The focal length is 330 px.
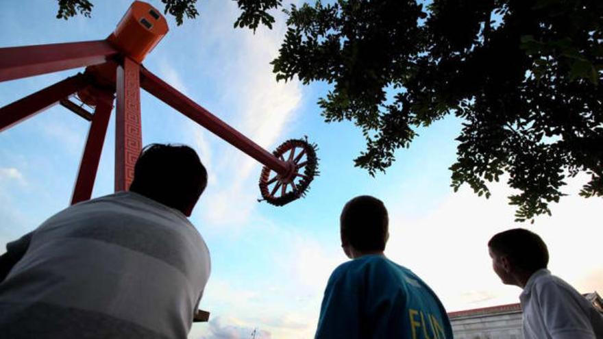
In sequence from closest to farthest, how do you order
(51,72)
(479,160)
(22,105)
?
(479,160)
(51,72)
(22,105)

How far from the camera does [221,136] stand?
10.1m

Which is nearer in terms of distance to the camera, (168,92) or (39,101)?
(39,101)

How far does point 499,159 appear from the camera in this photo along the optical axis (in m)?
4.01

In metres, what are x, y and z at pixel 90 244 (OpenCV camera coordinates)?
(-0.61, 0.22, 0.95)

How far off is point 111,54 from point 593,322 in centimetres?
922

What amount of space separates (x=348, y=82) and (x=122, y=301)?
3096 millimetres

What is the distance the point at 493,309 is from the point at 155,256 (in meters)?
17.2

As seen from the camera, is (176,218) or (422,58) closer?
(176,218)

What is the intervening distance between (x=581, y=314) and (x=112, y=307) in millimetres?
2483

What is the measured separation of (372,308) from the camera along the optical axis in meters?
1.31

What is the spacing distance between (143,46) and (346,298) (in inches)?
337

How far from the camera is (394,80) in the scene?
169 inches

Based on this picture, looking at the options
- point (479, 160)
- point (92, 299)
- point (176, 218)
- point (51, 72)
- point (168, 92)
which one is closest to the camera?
point (92, 299)

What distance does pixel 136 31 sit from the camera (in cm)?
782

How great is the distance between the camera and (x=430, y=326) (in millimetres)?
1428

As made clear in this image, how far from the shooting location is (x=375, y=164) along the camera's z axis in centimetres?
470

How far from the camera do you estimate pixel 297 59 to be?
363cm

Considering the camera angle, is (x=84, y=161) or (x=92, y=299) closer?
(x=92, y=299)

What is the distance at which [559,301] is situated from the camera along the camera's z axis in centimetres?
204

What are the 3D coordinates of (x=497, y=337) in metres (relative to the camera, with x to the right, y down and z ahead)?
(8.16, 7.03, 13.80)

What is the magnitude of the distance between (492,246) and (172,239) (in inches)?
96.0

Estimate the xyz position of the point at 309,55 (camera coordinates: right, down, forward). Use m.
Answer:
(0.09, -1.26, 3.65)
